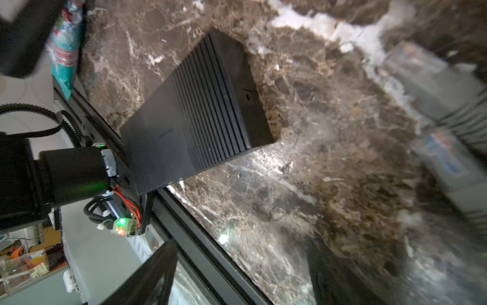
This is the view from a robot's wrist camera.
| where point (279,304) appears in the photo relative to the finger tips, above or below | below |
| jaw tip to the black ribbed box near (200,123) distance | 73 mm |
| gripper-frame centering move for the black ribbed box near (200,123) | left: 25 mm, up: 54 mm |
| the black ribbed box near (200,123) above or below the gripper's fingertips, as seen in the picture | above |
